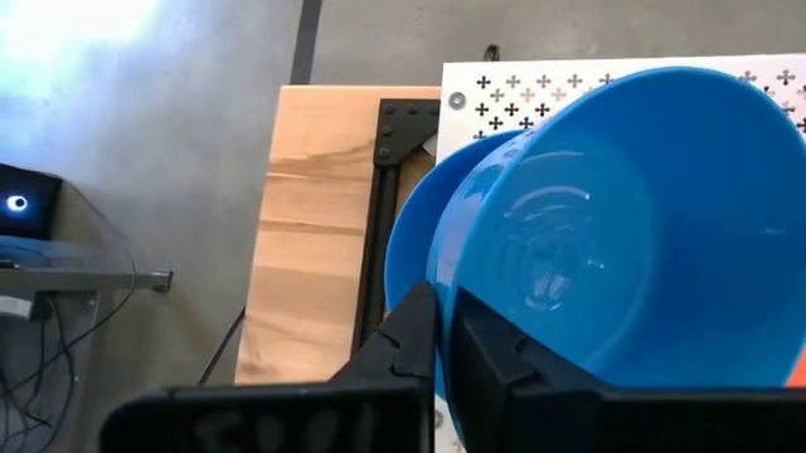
**Question:** How would the gripper need to translate, in its own coordinates, for its tips to touch the top blue bowl at (630, 227)? I need it in centimeters.
**Answer:** Right: 7.0 centimetres, up: 0.6 centimetres, forward: 4.2 centimetres.

